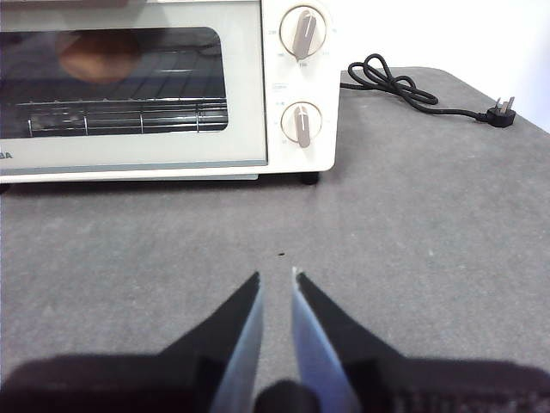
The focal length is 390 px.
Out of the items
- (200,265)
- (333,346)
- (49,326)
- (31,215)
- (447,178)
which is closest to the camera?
(333,346)

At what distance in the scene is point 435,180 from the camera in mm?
420

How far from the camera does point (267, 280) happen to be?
29.6 cm

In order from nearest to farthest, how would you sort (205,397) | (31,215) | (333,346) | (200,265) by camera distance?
(205,397), (333,346), (200,265), (31,215)

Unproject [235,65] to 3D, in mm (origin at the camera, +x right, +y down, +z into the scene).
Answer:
(-39, -116, 323)

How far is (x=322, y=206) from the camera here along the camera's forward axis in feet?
1.244

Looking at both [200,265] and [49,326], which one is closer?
[49,326]

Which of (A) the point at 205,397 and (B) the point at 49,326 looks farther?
(B) the point at 49,326

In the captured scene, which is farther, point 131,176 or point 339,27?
point 131,176

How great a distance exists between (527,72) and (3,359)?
1006 millimetres

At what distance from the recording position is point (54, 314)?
0.266 meters

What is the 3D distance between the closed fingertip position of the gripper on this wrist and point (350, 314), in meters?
0.152

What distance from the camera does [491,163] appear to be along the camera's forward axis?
0.451 meters

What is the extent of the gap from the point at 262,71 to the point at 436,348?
24.6 centimetres

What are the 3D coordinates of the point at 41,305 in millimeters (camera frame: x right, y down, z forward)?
(-168, 70, 273)

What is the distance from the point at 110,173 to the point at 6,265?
0.371 feet

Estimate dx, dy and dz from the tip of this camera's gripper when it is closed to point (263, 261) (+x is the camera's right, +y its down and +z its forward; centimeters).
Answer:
(-1.5, 2.0, 17.9)

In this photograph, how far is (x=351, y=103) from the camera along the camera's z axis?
2.035 feet

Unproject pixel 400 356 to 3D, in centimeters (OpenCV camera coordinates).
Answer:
(2.5, 3.1, 8.1)

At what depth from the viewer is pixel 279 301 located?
0.911 ft

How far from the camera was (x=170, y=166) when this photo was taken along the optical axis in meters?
0.371

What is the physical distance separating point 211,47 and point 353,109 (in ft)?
1.080

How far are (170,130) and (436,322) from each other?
27.0 cm

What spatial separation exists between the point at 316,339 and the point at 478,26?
0.871m

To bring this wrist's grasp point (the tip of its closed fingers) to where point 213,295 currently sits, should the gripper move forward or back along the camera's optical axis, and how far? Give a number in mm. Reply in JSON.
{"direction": "forward", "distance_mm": 148}

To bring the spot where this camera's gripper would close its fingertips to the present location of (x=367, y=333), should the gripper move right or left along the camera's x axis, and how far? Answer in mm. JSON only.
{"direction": "right", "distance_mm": 20}

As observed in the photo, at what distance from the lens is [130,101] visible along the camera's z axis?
0.341 meters
